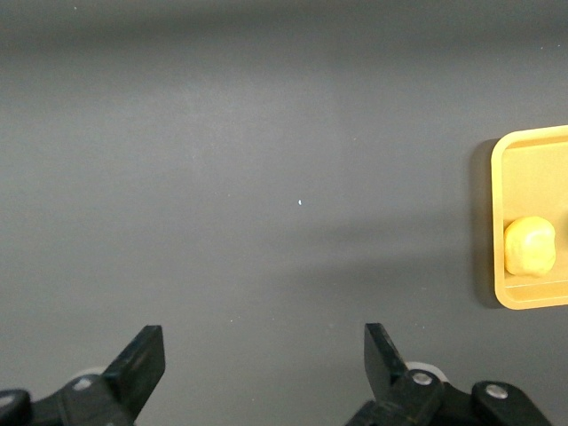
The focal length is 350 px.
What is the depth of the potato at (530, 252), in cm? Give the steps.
Actual size ≈ 8.2 cm
Edges: (530, 216), (530, 275)
Apparent size = 275 - 216 = 59 px
Depth = focal length * actual size / apparent size = 350 * 8.2 / 59 = 48.6 cm
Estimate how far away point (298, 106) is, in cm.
50.0
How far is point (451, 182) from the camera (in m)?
0.515
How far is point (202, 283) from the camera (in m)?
0.543
